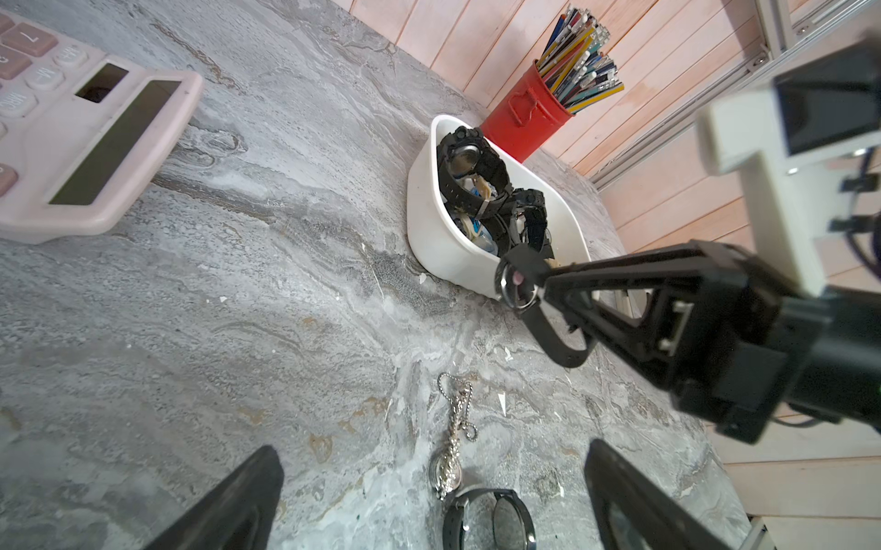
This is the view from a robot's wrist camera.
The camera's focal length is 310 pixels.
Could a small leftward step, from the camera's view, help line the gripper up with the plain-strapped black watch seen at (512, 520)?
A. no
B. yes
A
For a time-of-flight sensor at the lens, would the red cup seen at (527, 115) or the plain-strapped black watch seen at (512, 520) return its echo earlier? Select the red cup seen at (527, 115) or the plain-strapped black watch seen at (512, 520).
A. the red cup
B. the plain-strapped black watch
B
